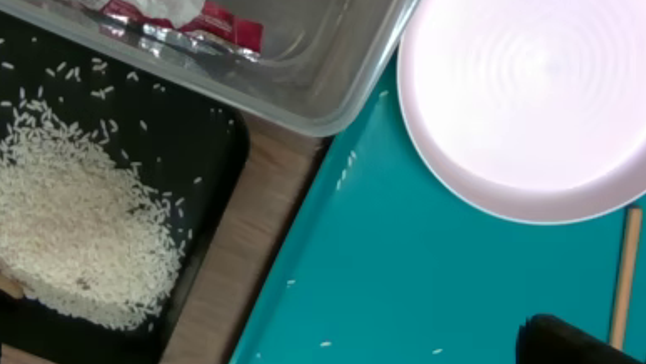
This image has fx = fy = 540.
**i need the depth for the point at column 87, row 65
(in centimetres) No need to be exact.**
31 cm.

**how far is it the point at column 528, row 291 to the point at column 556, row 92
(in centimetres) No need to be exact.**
13 cm.

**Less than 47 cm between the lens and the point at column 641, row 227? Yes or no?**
Yes.

